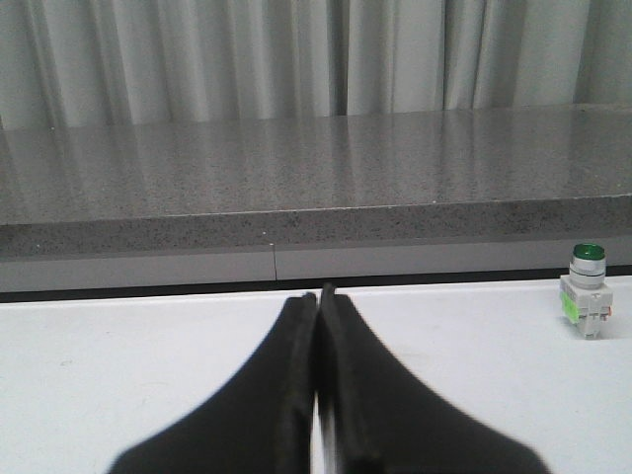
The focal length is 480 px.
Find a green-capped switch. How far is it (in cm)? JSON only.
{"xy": [587, 304], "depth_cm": 41.9}
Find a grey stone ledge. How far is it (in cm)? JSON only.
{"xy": [295, 187], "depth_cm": 58.6}
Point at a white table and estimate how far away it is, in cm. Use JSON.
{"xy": [119, 355], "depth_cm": 44.5}
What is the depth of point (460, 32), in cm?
103.5
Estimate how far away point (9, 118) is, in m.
1.088
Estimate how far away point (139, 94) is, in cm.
108.0
